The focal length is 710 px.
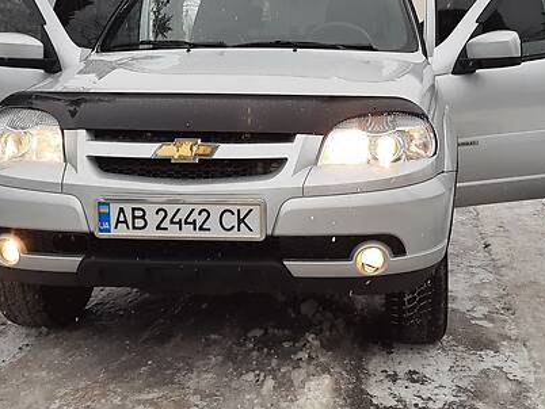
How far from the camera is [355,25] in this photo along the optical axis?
3.61m

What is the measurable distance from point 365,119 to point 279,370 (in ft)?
3.53

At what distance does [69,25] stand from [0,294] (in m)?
2.75

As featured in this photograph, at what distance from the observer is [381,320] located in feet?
10.7

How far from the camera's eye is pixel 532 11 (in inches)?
156

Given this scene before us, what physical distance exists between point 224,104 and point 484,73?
177 cm

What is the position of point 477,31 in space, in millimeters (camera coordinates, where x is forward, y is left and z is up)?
(3783, -1130, 948)

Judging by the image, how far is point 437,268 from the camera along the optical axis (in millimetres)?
2923

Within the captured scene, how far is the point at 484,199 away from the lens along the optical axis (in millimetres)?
3884

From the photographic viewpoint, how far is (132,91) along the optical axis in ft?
8.93

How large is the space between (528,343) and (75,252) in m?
2.04

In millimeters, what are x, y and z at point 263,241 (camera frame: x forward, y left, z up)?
(2580, 30, -129)

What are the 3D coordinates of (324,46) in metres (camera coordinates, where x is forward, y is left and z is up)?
(3.44, -0.26, 0.78)

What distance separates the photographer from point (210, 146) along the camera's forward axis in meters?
2.58

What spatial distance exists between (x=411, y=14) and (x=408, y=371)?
6.36 feet

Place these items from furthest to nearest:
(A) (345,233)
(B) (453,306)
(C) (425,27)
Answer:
(C) (425,27) → (B) (453,306) → (A) (345,233)

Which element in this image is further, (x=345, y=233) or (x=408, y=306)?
(x=408, y=306)

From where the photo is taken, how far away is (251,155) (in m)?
2.56

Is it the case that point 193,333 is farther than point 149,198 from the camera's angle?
Yes

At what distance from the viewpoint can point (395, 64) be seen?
3.19m

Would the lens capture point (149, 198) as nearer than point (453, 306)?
Yes

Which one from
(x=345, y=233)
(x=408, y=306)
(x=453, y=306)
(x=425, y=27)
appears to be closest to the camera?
(x=345, y=233)

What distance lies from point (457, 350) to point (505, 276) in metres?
1.33
